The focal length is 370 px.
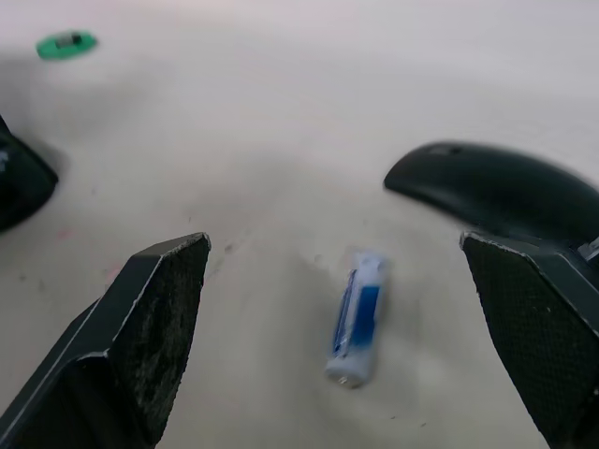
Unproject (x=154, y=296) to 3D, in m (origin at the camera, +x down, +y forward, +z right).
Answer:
(0.014, 0.067, -0.026)

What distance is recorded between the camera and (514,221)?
152 mm

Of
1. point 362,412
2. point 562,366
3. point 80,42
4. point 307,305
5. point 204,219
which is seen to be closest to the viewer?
point 562,366

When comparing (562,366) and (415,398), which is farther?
(415,398)

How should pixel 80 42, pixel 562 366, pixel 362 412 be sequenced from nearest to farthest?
pixel 562 366 < pixel 362 412 < pixel 80 42

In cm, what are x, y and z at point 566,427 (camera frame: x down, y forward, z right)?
(3.5, 6.2, 4.5)

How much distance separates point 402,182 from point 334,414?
0.109 meters

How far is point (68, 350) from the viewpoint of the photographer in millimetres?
55

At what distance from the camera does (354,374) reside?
0.118m

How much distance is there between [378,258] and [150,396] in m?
0.107

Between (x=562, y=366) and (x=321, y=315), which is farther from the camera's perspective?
(x=321, y=315)

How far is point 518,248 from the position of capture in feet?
0.255

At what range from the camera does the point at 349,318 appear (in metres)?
0.128

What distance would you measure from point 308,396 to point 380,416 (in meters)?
0.023

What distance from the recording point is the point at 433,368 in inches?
4.70

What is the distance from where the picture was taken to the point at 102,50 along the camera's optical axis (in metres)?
0.300

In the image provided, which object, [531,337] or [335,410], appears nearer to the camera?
[531,337]

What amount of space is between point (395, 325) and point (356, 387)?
2.7 centimetres

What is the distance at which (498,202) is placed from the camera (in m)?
0.159

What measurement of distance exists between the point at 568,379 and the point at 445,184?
0.120m

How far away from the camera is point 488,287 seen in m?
0.087

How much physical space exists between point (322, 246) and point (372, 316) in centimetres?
4.1

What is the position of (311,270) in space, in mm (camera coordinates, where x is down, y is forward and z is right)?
(20, 150, 5)
